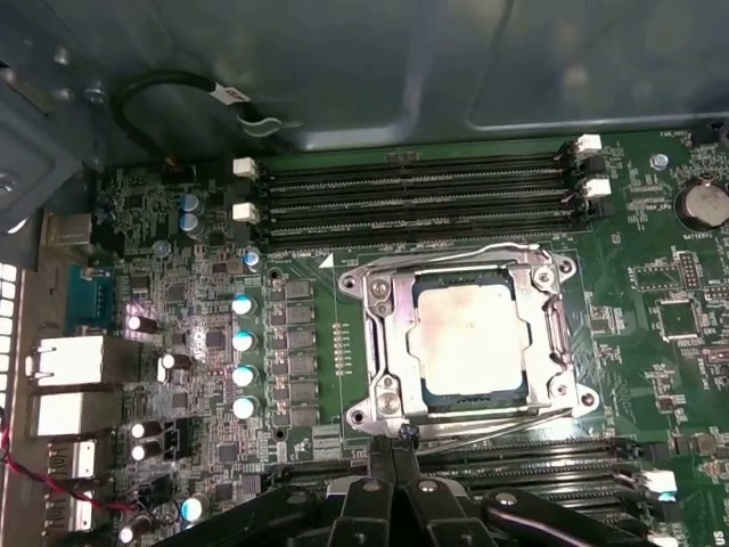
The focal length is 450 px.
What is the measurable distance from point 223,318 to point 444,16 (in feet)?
0.464

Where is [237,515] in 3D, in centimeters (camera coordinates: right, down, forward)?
(-2.7, 5.1, 9.7)

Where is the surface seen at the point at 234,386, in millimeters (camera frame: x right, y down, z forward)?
(-54, 45, 188)

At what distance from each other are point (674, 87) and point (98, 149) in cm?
22.8

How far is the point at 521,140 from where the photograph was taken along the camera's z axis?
0.209 meters

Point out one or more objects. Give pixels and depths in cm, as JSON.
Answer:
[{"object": "cpu", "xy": [468, 341], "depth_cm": 18.4}, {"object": "motherboard", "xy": [172, 286], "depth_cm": 19.7}]

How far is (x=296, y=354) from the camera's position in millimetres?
190

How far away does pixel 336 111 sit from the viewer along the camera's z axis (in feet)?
0.616

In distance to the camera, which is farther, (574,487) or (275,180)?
(275,180)

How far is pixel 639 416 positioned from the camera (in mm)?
185

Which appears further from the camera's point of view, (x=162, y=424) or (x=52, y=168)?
(x=162, y=424)

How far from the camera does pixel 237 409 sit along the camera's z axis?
0.178 meters

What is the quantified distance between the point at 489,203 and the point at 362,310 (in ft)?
0.242

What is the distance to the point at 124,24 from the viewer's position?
13.4 cm

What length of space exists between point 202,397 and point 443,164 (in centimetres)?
14.6

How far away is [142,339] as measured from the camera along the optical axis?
0.192m

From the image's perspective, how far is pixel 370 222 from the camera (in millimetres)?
203

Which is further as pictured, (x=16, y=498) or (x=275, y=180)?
(x=275, y=180)
